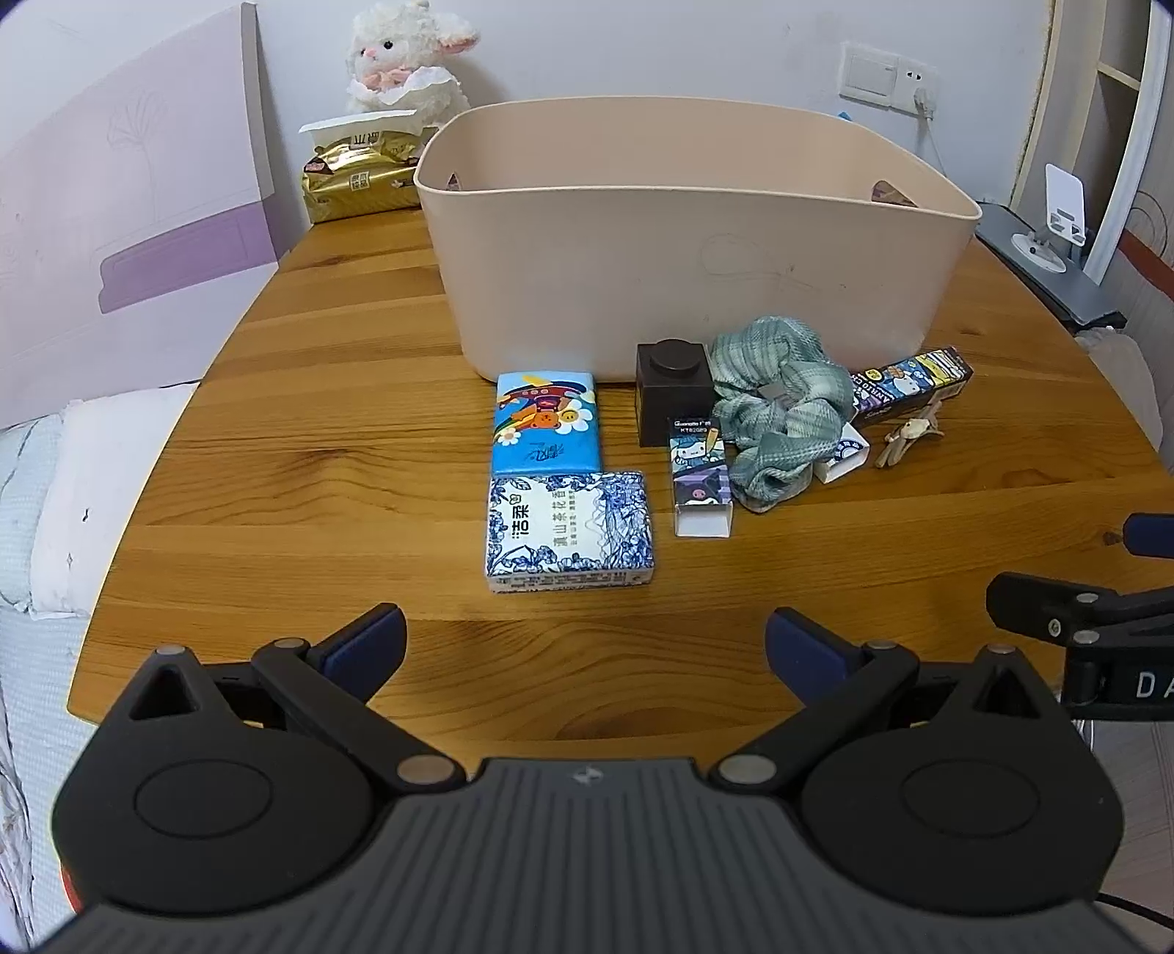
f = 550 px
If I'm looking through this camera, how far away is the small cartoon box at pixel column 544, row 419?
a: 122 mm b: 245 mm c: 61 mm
b
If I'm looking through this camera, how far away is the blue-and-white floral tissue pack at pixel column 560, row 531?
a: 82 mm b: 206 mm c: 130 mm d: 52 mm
b
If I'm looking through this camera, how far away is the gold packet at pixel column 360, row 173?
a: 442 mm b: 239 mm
a
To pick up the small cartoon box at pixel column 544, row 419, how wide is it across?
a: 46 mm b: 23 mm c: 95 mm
a
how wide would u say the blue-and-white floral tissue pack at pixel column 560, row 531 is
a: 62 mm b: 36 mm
a
